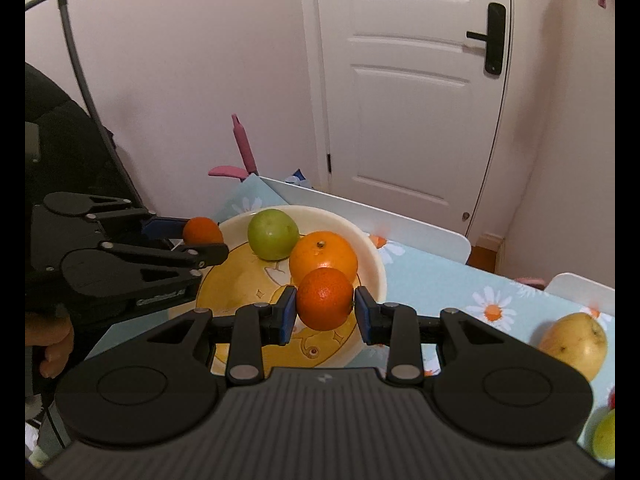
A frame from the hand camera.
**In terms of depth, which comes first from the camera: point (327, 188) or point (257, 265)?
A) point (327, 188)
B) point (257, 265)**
B

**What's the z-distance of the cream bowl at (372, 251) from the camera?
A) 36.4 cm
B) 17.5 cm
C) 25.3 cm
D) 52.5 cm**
C

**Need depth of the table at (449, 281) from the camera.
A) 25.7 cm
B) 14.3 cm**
A

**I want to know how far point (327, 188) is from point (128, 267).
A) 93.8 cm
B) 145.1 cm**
B

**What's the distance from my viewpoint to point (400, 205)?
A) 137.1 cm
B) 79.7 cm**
A

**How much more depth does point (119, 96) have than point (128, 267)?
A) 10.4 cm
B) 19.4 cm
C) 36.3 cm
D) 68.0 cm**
C

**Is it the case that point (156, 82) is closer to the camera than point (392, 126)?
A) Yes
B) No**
A

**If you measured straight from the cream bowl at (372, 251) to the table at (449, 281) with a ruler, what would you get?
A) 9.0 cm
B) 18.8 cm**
A

